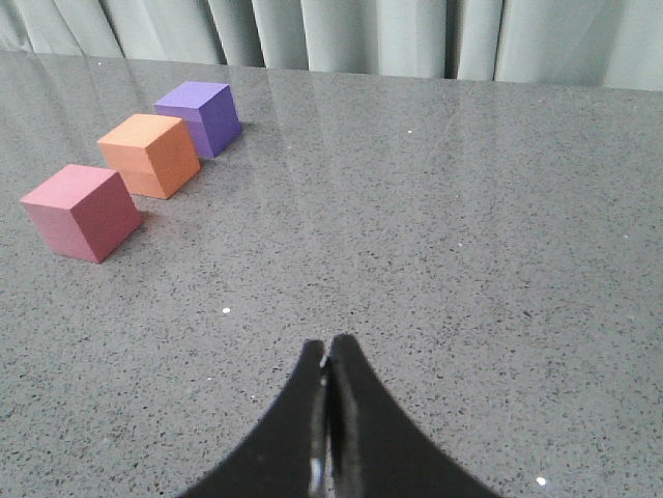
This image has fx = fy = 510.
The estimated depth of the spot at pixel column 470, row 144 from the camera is five hundred fourteen millimetres.
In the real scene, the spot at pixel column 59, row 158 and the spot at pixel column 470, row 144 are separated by four hundred seventy-nine millimetres, point to point.
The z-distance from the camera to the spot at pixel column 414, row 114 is five hundred eighty millimetres.
